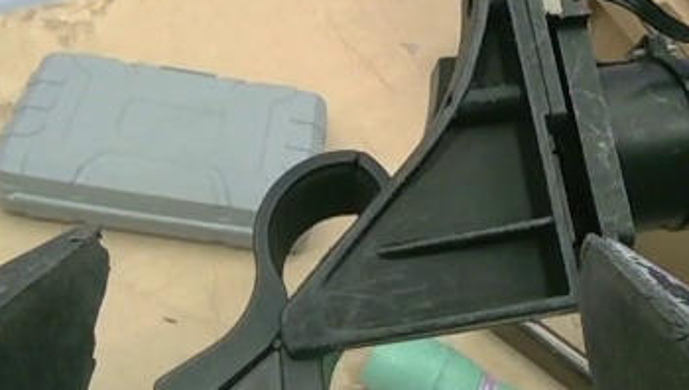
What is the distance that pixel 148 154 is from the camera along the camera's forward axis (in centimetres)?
52.8

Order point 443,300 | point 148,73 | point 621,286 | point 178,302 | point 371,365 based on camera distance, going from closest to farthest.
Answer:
point 621,286, point 443,300, point 371,365, point 178,302, point 148,73

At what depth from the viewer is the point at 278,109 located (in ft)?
1.88

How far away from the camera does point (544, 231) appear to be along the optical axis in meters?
0.23

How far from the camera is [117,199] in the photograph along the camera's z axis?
0.52m

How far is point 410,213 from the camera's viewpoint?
0.780 ft

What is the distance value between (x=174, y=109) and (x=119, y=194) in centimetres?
7.4

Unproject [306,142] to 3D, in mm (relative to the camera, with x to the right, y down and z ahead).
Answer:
(-25, -35, 556)

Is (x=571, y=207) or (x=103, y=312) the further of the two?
(x=103, y=312)

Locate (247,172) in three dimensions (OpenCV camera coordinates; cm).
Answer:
(-6.0, -1.5, 53.0)

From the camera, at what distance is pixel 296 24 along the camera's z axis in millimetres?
720

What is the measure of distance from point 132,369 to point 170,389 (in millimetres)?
261

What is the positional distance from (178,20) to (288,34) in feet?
0.30

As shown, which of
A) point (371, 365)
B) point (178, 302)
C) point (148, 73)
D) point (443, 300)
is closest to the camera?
point (443, 300)

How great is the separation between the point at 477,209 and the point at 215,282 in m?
0.32

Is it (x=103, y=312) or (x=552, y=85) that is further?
(x=103, y=312)

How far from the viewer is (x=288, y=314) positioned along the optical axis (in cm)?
23.0

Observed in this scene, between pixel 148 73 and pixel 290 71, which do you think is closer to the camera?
pixel 148 73

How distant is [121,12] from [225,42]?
3.54 inches

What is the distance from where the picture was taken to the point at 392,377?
1.548 feet

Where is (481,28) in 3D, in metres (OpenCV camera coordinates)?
(0.039, -0.048, 0.238)

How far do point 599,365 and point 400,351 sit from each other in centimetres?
34.6

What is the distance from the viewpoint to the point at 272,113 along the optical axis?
57.0 cm
